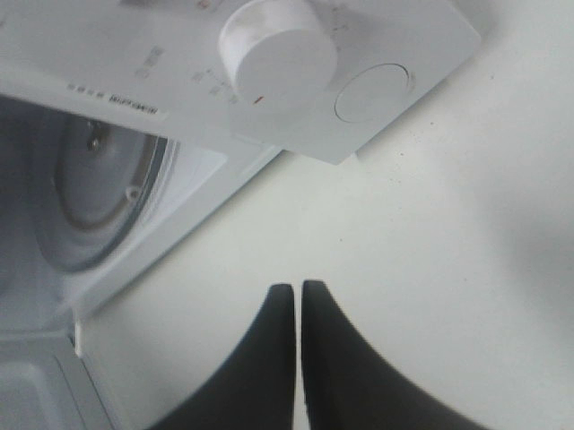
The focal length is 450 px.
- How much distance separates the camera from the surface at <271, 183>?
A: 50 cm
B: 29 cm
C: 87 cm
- B
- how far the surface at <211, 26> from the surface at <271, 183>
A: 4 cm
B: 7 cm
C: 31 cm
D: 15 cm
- D
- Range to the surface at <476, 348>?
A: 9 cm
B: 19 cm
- B
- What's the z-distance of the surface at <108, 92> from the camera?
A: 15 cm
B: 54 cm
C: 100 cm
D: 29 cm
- A
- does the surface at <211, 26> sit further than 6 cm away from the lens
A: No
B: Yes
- B
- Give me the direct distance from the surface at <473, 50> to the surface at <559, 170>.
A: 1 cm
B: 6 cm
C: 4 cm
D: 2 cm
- B
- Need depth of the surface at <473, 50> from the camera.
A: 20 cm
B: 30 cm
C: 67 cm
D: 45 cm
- A
